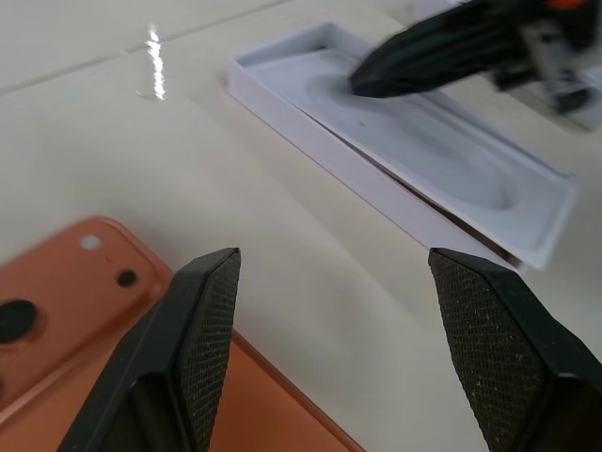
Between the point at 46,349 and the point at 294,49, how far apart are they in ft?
0.693

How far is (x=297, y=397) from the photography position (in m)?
0.118

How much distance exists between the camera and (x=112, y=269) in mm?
124

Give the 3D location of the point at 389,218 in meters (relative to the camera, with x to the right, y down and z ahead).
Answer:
(0.045, -0.004, 0.189)

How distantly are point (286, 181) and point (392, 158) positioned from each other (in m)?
0.055

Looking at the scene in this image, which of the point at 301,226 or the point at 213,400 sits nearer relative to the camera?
the point at 213,400

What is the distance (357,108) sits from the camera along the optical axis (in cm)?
22.0

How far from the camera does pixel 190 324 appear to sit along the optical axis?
0.206ft

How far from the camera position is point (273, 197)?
7.02 inches

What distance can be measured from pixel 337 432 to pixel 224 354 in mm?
53

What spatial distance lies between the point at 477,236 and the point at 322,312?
0.080 meters

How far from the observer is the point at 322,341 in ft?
0.457

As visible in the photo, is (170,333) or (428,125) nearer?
(170,333)

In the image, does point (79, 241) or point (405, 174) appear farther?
point (405, 174)

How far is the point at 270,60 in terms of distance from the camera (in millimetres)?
229

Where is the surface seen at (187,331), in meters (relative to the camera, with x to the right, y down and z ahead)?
(-0.019, 0.018, 0.062)

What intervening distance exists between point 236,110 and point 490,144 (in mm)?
153

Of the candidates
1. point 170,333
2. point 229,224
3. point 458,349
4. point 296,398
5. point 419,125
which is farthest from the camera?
point 419,125

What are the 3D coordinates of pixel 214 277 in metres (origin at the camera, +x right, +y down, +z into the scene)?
(-0.018, 0.011, 0.079)

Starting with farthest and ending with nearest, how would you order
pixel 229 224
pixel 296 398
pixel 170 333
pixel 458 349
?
pixel 229 224 > pixel 296 398 > pixel 458 349 > pixel 170 333

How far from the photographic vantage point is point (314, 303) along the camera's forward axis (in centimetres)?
15.1

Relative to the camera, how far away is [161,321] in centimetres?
6.6
